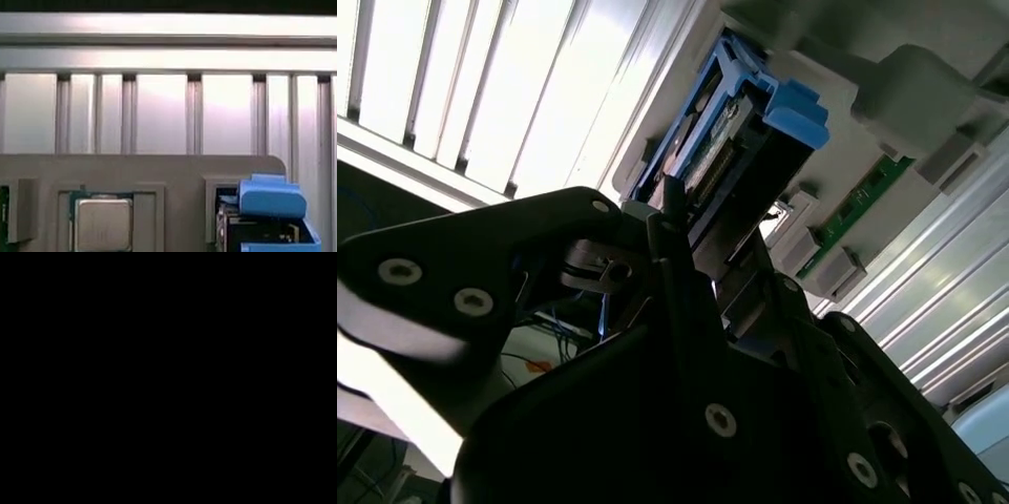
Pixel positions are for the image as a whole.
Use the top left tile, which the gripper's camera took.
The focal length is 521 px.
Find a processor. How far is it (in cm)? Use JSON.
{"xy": [101, 225], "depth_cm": 29.2}
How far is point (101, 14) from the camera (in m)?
0.316
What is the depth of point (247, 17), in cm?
31.9
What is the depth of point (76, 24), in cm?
31.4
